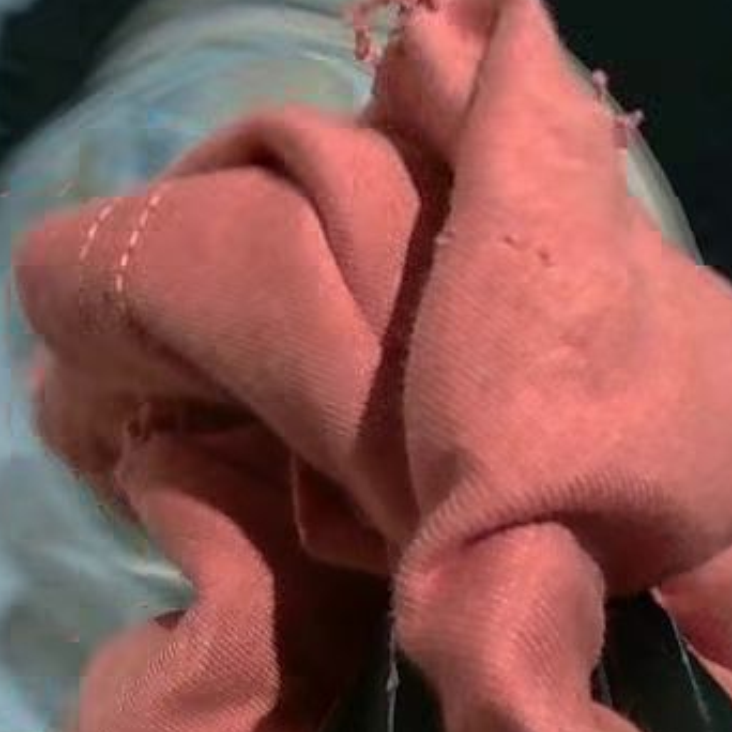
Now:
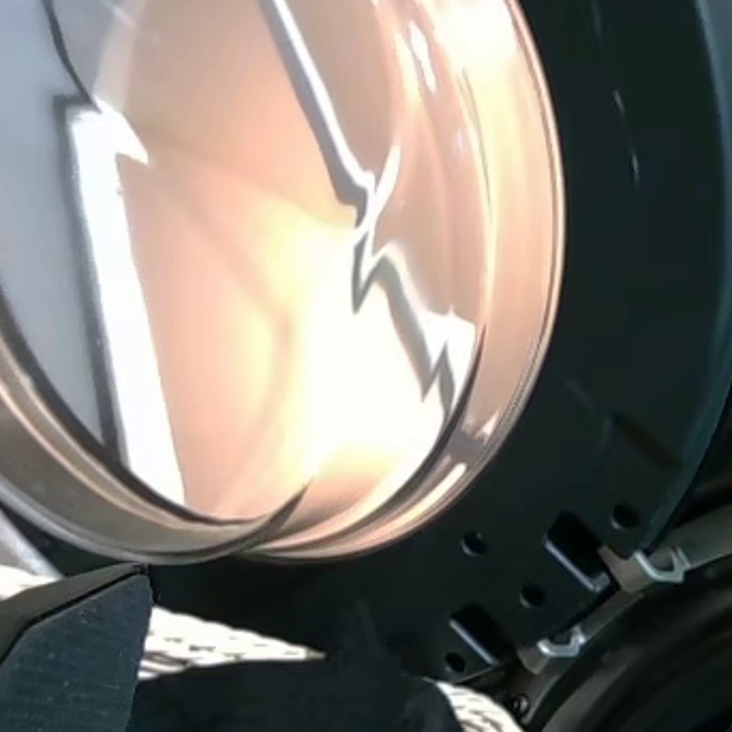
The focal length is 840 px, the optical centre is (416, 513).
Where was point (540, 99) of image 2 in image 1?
[670, 213]
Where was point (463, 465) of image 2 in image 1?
hidden
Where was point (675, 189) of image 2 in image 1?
out of view
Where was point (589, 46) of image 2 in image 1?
[715, 157]
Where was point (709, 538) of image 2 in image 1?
out of view
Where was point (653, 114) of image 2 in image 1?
out of view
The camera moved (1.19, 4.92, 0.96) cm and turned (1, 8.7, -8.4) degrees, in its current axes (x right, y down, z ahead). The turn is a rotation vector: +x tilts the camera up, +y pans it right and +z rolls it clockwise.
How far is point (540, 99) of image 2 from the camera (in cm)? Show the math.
In image 1: (670, 213)
Lens distortion: small
Corrected for the turn = (670, 213) rotated by (-1, -8.7, 8.4) degrees = (573, 269)
Shift in y = 269 - 99 = 170 px
Pixels from centre = 269 - 513 = -244 px
Depth = (focal length * move down - pixels from centre * move ahead) / shift = (840 * 4.92 - (-244) * 0.96) / 170 = (4132.8 - (-234.24)) / 170 = 4367.04 / 170 = 25.7 cm
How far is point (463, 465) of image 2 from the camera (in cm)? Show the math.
In image 1: hidden, so can't triangulate
Depth ≈ 31.6 cm
